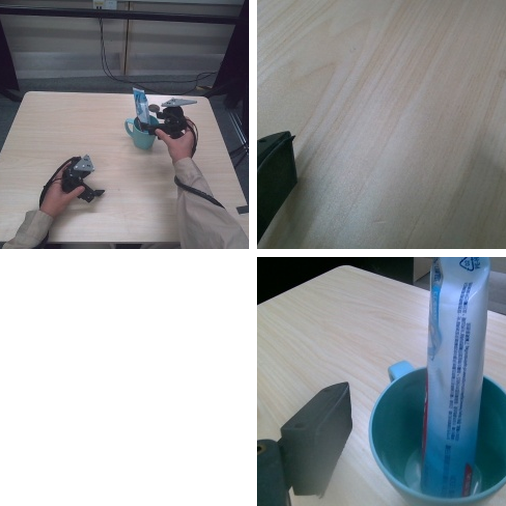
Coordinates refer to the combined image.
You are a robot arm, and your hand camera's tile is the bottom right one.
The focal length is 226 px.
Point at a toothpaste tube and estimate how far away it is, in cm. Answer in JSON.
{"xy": [456, 361], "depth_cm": 10.9}
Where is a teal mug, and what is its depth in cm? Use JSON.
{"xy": [390, 432], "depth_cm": 16.4}
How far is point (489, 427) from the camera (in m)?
0.162
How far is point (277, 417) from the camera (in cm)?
26.8
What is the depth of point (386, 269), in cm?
139.4
